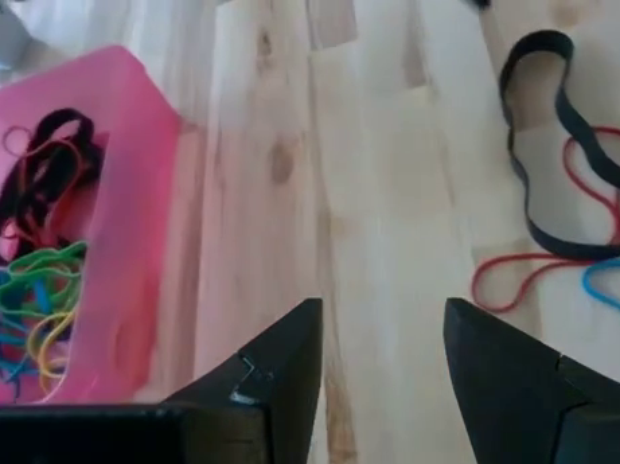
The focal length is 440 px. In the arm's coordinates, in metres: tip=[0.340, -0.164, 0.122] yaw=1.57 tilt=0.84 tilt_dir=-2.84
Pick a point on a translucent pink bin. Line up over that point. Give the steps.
Translucent pink bin: at (100, 85)
Going straight down, the gripper lands at: (455, 388)
Error right in the image ~ -0.256 m
Error up in the image ~ 0.241 m
Image right, in the arm's axes = (cos(yaw), sin(yaw)) = (cos(1.57), sin(1.57)) = (0.001, 1.000)
Image up, in the arm's axes = (-sin(yaw), cos(yaw)) = (-1.000, 0.001)
Move = error right * image right + error up * image up = -0.256 * (0.001, 1.000) + 0.241 * (-1.000, 0.001) = (-0.241, -0.256) m
New position = tip + move = (0.340, -0.164) + (-0.241, -0.256) = (0.099, -0.420) m
Distance to move = sqrt((-0.241)**2 + (-0.256)**2) = 0.352 m
Already lined up (within 0.02 m)? 0.352 >= 0.02, so no
